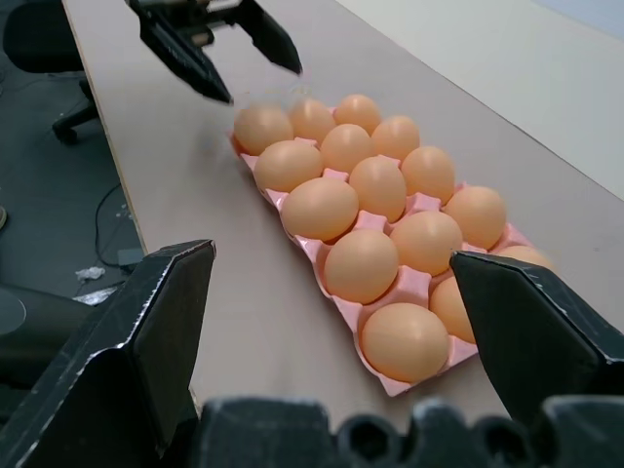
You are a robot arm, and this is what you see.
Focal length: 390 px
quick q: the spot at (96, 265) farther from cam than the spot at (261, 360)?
Yes
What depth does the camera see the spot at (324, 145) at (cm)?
Roughly 28.9 cm
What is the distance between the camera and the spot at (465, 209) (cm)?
Roughly 24.6 cm
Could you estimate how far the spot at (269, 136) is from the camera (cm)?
Roughly 29.1 cm
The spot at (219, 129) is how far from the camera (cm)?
Roughly 36.2 cm
